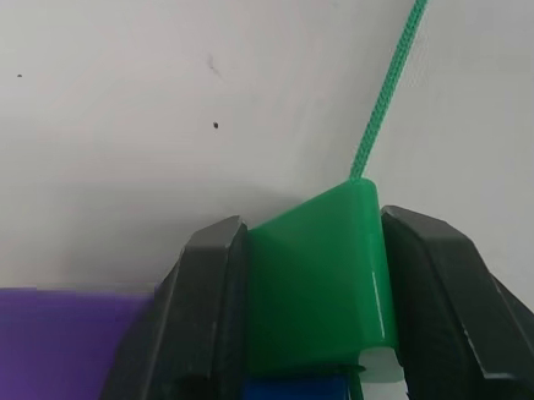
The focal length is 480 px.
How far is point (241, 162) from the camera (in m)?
0.12
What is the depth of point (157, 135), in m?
0.12
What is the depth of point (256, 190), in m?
0.12
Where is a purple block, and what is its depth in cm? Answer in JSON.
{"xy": [49, 343], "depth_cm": 8.6}
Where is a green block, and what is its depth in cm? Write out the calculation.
Pixel: (319, 291)
Edge pixels: (324, 193), (324, 372)
Span in pixels = 372 - 193 = 179 px
Physical span ≈ 3.1 cm
Distance = focal length * physical span / span in pixels = 480 * 3.1 / 179 = 8.3 cm
